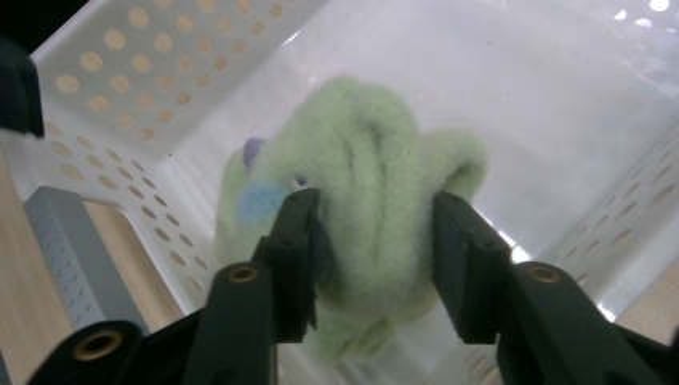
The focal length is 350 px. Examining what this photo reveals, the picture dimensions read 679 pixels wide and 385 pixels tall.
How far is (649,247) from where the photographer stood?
0.231 feet

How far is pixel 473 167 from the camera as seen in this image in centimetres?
9.1

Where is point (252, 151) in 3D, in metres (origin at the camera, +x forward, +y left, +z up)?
(0.104, 0.026, 0.012)

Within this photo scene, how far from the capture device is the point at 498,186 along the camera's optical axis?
6.41 inches

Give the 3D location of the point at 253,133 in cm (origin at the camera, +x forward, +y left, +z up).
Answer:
(20.9, 5.1, 3.5)

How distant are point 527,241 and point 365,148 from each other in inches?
4.25

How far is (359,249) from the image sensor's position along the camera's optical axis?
0.261ft

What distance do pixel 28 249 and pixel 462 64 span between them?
297 millimetres

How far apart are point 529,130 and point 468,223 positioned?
0.394 ft

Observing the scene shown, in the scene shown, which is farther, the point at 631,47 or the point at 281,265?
the point at 631,47

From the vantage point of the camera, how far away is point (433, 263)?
8.2cm

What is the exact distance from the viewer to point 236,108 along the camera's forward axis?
21.8 centimetres

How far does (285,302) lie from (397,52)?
0.173m

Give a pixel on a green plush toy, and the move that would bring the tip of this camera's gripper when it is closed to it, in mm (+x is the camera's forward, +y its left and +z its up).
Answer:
[361, 217], offset (-32, 4, 1)

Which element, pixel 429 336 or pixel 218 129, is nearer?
pixel 429 336

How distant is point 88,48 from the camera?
161mm

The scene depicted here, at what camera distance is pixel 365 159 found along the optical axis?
0.083 m

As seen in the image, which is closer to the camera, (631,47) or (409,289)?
(409,289)
